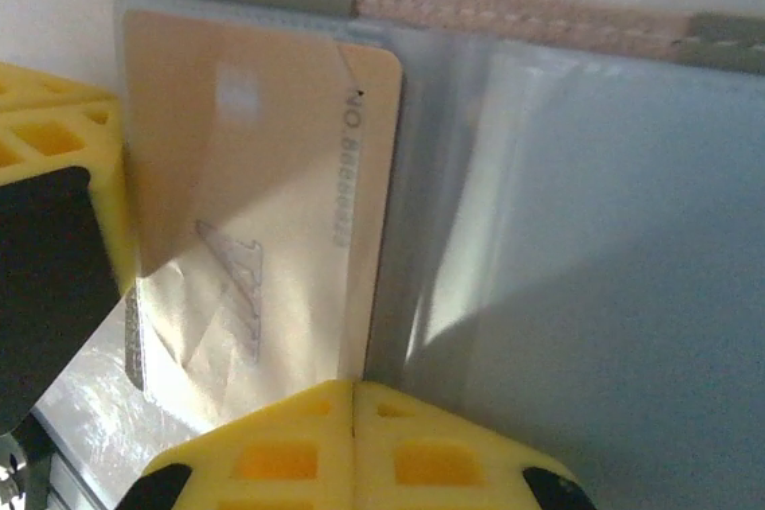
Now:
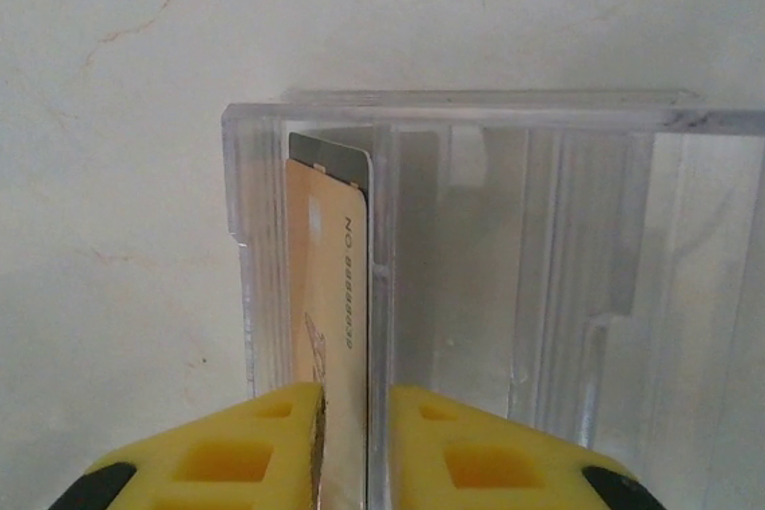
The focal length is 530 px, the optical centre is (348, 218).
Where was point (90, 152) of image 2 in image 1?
out of view
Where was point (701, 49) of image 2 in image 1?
out of view
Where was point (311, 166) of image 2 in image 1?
moved
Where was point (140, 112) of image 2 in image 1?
out of view
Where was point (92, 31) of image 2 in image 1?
out of view
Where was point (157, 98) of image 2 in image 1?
out of view
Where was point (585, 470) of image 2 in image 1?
on the gripper
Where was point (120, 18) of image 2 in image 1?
out of view
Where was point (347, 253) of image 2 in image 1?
moved
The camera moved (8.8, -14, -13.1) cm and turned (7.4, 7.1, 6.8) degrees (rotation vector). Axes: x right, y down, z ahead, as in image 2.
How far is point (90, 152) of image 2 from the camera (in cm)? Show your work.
Match in image 1: out of view, so can't triangulate
Depth ≈ 17.6 cm
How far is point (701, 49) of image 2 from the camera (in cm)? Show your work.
Match in image 1: out of view, so can't triangulate
Depth ≈ 9.9 cm
